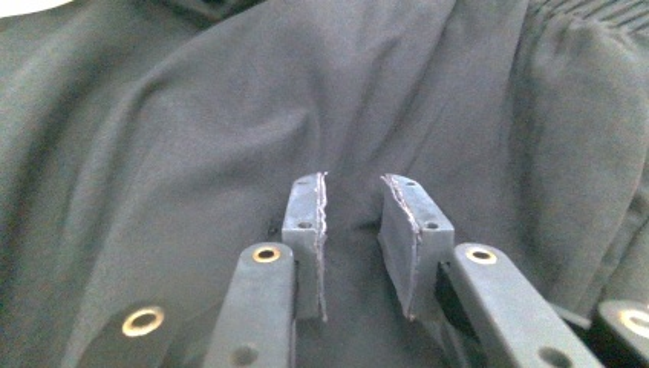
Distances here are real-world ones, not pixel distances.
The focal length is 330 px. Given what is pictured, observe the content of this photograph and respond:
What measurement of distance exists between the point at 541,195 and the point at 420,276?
0.321 ft

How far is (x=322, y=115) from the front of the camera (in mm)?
154

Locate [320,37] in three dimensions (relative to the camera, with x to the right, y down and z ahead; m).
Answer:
(-0.002, -0.071, 0.162)

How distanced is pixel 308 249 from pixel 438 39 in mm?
150

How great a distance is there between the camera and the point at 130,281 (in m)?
0.10

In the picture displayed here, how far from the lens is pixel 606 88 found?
0.16m

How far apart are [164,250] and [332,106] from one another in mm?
93

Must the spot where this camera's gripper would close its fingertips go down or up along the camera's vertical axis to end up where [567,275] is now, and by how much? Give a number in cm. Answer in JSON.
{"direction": "down", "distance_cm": 2.7}

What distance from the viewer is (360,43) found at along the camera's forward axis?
0.17m

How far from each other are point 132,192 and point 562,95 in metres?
0.20

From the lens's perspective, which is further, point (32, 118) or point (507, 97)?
point (507, 97)

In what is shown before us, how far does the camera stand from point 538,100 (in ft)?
0.55

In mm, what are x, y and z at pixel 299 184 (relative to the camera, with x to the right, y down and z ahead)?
(-8, 0, 106)

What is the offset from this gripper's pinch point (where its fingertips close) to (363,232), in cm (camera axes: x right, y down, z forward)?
(0.7, 1.3, 2.3)

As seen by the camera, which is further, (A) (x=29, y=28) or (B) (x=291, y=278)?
(A) (x=29, y=28)

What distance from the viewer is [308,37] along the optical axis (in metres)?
0.16

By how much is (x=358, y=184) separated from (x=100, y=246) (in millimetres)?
101

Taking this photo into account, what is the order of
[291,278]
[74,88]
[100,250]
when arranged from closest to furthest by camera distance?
1. [291,278]
2. [100,250]
3. [74,88]

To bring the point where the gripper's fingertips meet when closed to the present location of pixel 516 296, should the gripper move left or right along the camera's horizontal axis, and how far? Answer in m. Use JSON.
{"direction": "right", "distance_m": 0.025}

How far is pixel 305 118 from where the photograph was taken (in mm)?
150

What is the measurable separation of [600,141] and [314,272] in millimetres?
144

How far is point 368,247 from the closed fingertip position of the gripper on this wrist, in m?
0.03

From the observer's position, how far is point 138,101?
0.14m

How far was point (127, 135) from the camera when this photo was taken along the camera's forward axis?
0.445ft

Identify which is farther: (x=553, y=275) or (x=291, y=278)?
(x=553, y=275)

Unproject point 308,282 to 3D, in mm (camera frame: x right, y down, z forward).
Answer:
(-4, 23, 78)

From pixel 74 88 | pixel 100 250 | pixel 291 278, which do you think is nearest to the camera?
pixel 291 278
